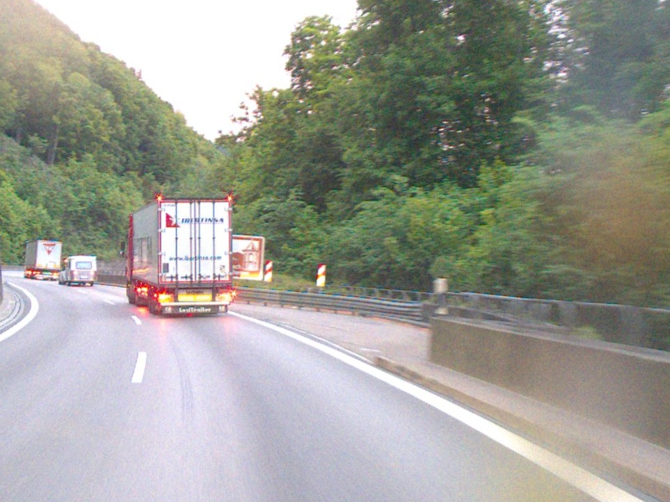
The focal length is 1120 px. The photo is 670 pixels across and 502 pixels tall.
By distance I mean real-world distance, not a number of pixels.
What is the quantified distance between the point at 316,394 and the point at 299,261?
58.8 metres

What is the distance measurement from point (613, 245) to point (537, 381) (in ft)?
60.4

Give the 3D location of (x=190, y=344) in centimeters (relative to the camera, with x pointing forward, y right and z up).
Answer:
(2458, -319, -196)

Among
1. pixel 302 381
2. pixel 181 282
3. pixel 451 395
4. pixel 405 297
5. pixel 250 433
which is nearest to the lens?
pixel 250 433

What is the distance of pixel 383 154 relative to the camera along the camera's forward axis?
228 ft

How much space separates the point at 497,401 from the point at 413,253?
43106mm

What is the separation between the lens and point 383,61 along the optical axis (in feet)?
227

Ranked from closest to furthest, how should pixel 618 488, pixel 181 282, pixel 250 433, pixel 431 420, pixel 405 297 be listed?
pixel 618 488, pixel 250 433, pixel 431 420, pixel 181 282, pixel 405 297

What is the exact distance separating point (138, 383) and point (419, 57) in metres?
54.7

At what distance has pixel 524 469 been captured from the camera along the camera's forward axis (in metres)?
8.92

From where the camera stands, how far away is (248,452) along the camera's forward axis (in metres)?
9.65

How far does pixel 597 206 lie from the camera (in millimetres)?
31951

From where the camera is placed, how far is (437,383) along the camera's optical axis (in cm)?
1514

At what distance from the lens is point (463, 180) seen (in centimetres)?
7001

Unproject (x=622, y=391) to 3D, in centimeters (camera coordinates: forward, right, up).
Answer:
(1071, 268, -126)

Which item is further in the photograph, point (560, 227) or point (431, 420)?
point (560, 227)

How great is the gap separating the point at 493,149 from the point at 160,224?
3617cm

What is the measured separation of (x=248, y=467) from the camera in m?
8.94

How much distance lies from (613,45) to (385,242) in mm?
19572

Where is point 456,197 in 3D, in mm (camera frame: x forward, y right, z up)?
(62804, 6699, 2779)

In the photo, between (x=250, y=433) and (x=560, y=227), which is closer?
(x=250, y=433)

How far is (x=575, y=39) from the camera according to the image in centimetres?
6696

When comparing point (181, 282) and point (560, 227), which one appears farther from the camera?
point (181, 282)
